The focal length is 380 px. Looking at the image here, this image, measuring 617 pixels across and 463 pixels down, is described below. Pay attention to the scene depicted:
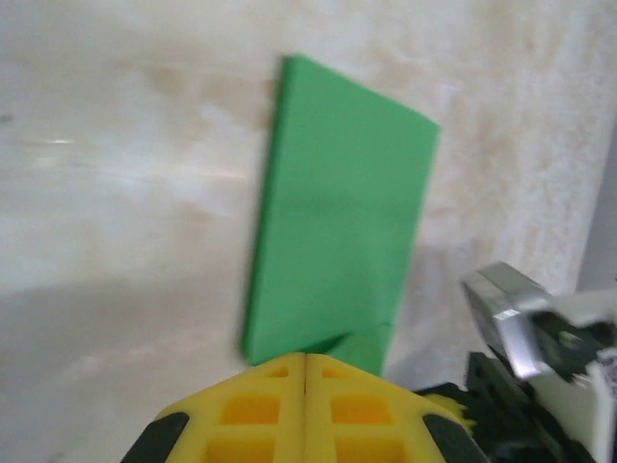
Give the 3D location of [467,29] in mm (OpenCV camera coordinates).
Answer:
(86, -106, 195)

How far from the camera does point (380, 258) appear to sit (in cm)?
17.4

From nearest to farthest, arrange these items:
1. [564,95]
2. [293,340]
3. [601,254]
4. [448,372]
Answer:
1. [293,340]
2. [448,372]
3. [564,95]
4. [601,254]

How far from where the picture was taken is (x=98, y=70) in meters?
0.09

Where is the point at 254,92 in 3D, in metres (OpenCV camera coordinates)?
(-0.014, -0.043, 0.115)

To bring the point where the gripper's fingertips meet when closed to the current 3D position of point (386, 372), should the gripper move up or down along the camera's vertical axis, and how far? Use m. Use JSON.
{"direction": "down", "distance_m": 0.042}

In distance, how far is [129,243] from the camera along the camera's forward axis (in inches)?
3.88

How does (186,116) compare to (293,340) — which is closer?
(186,116)

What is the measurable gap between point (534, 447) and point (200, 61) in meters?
0.19

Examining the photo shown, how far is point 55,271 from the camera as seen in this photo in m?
0.09

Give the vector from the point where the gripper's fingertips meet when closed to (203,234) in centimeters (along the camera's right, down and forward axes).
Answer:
(-3.0, -3.4, 1.9)

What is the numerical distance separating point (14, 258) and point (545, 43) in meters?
0.34

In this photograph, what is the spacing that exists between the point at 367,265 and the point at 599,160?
1.656 ft

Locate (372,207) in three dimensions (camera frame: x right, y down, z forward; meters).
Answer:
(0.030, -0.011, 0.161)

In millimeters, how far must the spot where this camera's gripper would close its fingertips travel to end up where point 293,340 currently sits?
51

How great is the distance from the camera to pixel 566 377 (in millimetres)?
149

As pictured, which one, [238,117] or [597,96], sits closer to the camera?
[238,117]

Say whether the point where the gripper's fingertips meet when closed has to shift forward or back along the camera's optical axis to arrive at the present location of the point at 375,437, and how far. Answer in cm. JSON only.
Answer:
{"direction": "back", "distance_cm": 3.5}

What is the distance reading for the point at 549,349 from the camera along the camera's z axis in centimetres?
14.8

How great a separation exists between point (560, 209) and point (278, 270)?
39.8 centimetres

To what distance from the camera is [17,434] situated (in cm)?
8.9

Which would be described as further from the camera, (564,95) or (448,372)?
(564,95)

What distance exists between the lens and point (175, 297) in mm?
111

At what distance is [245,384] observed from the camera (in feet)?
0.25

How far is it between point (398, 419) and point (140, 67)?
0.10 meters

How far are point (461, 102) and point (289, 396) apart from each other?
19.2cm

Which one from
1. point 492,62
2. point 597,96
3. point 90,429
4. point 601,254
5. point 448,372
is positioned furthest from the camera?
point 601,254
